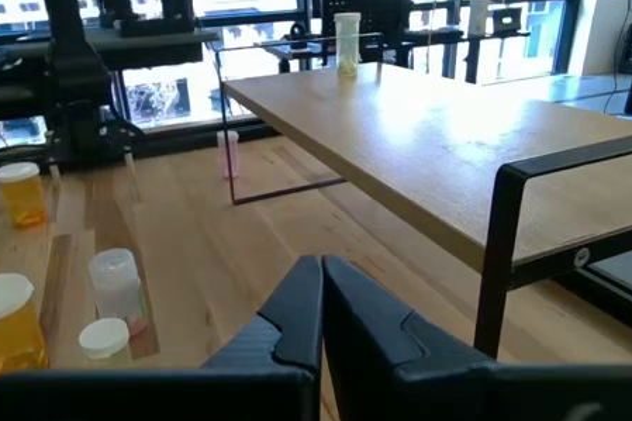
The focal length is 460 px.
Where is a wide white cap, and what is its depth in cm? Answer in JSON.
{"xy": [111, 265], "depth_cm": 32.4}
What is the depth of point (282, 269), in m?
0.419
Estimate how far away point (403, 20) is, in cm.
267.2
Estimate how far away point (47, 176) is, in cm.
66.9
